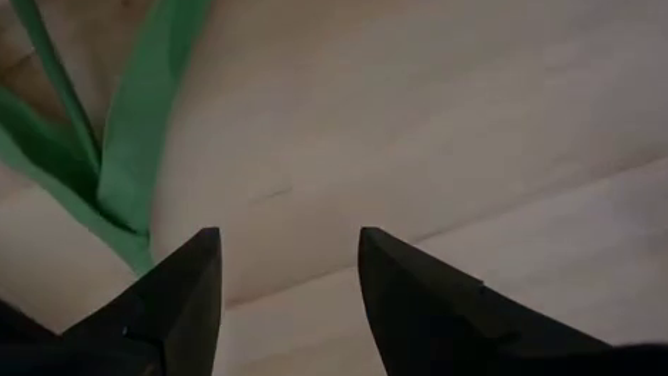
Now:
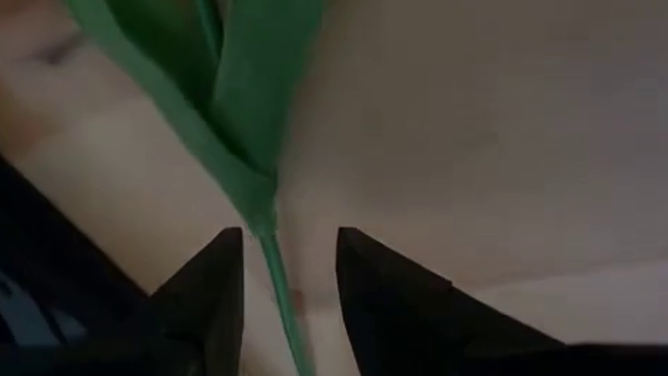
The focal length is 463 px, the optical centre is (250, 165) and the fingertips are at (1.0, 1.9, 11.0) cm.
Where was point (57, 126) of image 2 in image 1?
out of view
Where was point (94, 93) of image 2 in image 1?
out of view
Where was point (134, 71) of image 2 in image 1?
[34, 175]
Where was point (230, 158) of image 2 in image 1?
[116, 230]
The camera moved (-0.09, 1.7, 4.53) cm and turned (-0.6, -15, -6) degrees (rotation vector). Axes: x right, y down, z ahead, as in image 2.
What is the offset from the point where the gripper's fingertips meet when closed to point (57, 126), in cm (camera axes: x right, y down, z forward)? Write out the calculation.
Match in image 1: out of view, so can't triangulate
Depth ≈ 12.7 cm
Right of the camera = (x - centre x) * depth / focal length = (57 - 250) * 12.7 / 463 = -5.3 cm
Down from the camera = (y - centre y) * depth / focal length = (126 - 165) * 12.7 / 463 = -1.1 cm
Offset = (right, down, depth) - fingertips = (-5.3, -1.1, 12.7) - (1.0, 1.9, 11.0) = (-6.3, -3.0, 1.7) cm
Between the fingers? no
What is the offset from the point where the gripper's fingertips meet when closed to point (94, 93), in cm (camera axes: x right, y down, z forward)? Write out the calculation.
Match in image 1: out of view, so can't triangulate
Depth ≈ 11.8 cm
Right of the camera = (x - centre x) * depth / focal length = (94 - 250) * 11.8 / 463 = -4.0 cm
Down from the camera = (y - centre y) * depth / focal length = (93 - 165) * 11.8 / 463 = -1.8 cm
Offset = (right, down, depth) - fingertips = (-4.0, -1.8, 11.8) - (1.0, 1.9, 11.0) = (-5.0, -3.7, 0.8) cm
Between the fingers? no
